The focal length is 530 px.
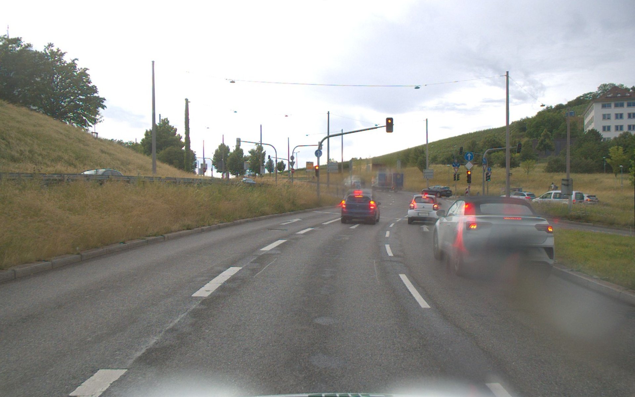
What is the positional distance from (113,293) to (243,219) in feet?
53.4

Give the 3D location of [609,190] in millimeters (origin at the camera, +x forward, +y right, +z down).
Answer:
(64734, 34729, -582)

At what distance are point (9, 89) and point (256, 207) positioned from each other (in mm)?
46274

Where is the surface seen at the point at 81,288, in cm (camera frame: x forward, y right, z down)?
(816, -369, 136)

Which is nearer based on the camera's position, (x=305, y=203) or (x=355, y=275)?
(x=355, y=275)

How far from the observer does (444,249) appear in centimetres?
1251

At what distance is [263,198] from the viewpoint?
1165 inches

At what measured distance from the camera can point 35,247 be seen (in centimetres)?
969

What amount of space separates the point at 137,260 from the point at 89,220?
1.91 m

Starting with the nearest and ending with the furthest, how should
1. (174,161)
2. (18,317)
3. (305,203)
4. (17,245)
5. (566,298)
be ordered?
(18,317) < (566,298) < (17,245) < (305,203) < (174,161)

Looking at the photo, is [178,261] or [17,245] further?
[178,261]

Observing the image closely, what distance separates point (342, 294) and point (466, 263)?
2968 mm

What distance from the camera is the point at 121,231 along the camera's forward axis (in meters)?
13.7

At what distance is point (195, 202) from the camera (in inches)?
809

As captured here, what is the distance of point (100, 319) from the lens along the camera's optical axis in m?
6.34

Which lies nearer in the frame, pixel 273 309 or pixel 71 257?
pixel 273 309

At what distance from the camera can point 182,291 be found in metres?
8.04

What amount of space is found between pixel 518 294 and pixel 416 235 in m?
11.1

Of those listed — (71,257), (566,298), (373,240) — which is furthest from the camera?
(373,240)

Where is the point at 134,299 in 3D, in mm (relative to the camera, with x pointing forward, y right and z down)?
(7460, -2625, 1388)

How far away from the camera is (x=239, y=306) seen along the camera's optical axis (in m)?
7.10

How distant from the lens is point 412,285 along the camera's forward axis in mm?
9027

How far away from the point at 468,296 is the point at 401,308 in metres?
1.70
